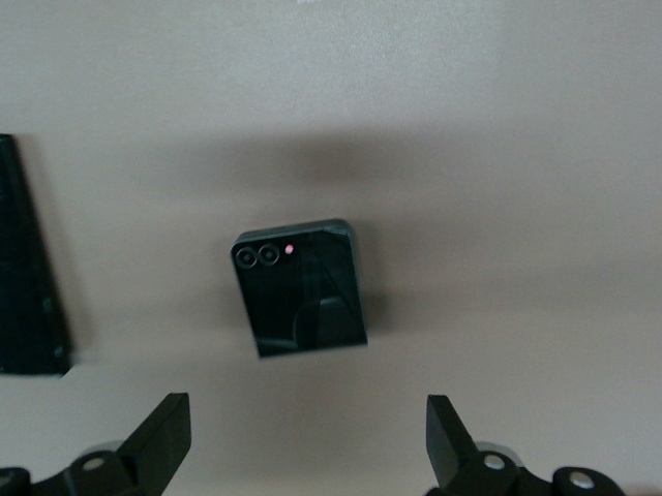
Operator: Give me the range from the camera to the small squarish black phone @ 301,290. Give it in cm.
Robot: 22.8 centimeters
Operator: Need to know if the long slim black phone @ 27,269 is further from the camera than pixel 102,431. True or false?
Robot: false
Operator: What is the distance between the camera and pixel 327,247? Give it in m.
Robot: 0.219 meters
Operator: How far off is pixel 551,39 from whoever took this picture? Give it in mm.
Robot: 200 millimeters
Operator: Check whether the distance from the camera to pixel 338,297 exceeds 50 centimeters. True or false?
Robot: false
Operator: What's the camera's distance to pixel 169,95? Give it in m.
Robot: 0.211 meters
